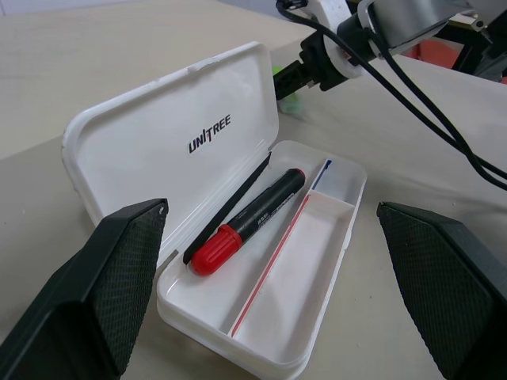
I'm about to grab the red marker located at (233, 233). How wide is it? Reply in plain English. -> The physical width of the red marker located at (233, 233) comes out to 1.4 cm.
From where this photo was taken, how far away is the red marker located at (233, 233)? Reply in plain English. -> Measured from the camera, the red marker located at (233, 233) is 16.3 cm away.
